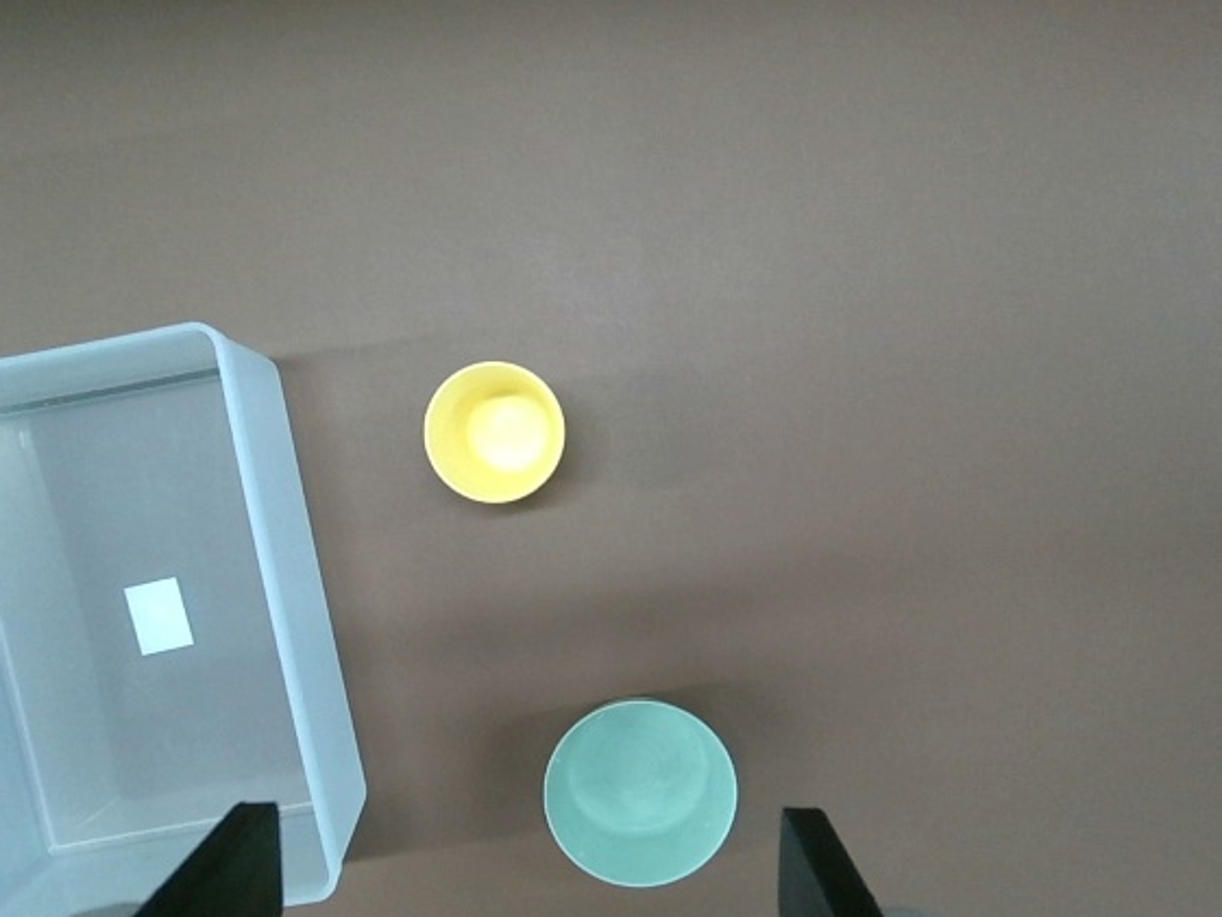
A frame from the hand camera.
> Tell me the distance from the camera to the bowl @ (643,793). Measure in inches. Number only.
22.0
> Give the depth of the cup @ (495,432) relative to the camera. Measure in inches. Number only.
20.8
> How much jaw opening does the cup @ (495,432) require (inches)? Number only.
3.3
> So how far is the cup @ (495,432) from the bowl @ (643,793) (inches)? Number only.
10.1
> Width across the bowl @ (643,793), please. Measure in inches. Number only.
4.8
